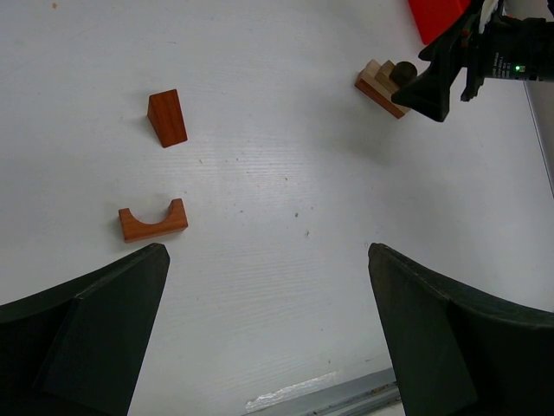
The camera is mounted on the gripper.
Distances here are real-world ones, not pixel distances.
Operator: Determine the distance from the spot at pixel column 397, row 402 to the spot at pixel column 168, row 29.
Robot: Close to 53.4 centimetres.
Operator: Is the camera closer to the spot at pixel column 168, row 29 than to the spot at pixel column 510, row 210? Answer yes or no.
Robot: Yes.
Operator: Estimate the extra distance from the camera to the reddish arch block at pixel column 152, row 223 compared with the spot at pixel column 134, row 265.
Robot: About 22.8 centimetres.
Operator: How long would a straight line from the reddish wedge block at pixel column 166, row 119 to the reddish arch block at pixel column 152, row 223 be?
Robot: The distance is about 10.9 centimetres.
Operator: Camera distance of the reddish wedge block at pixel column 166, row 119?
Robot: Approximately 35.1 centimetres.
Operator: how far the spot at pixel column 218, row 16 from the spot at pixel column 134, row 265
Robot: Close to 40.8 centimetres.
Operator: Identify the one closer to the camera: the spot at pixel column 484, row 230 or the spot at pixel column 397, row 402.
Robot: The spot at pixel column 397, row 402 is in front.
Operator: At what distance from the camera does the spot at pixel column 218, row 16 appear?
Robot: About 42.5 centimetres.
